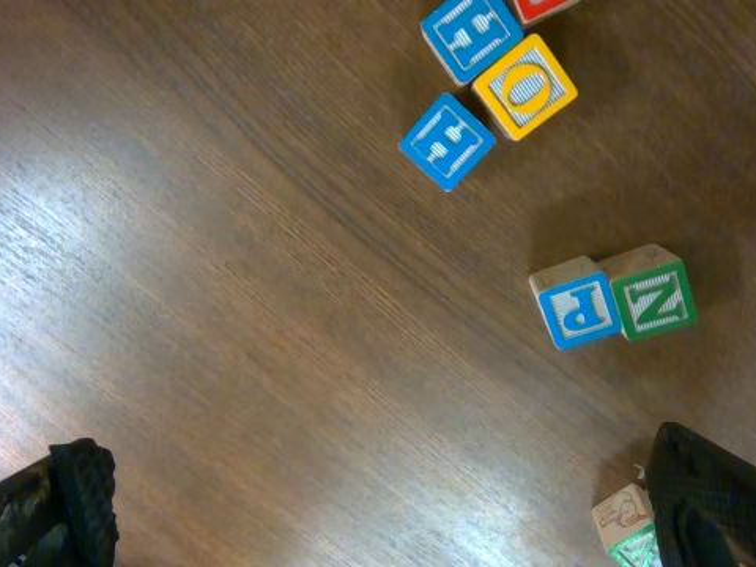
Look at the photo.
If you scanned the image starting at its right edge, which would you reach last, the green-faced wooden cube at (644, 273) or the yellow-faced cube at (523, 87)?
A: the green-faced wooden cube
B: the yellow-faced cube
B

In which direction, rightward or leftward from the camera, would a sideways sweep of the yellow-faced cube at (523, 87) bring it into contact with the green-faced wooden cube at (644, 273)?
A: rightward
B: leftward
A

